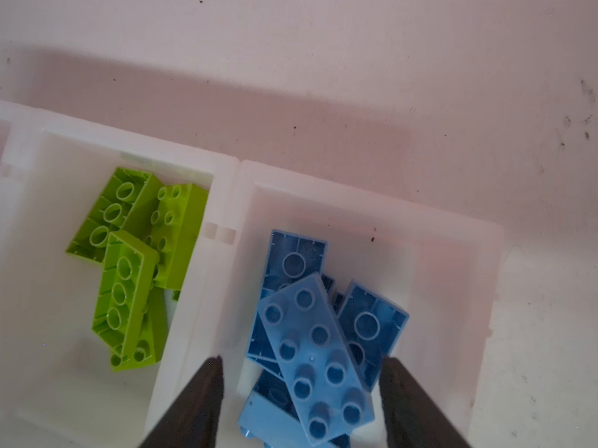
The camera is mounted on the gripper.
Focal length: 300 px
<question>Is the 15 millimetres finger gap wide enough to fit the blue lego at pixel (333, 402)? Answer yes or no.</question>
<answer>No.</answer>
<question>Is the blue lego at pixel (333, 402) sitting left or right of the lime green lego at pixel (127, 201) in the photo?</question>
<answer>right</answer>
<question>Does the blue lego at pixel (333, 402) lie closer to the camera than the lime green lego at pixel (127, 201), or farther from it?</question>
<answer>closer</answer>
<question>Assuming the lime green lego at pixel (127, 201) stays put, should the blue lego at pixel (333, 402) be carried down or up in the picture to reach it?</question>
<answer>up</answer>
